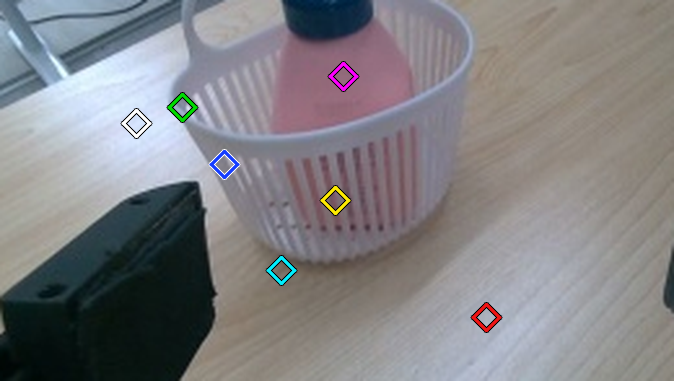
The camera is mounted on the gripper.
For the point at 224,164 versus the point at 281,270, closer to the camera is the point at 224,164.
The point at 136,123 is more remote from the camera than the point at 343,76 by 0.166 metres.
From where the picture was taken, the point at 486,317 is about 0.266 metres away.
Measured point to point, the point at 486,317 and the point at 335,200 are 0.093 metres apart.
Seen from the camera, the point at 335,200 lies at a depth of 0.259 metres.
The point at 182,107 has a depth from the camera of 0.270 metres.
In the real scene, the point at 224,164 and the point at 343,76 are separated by 0.065 metres, point to point.
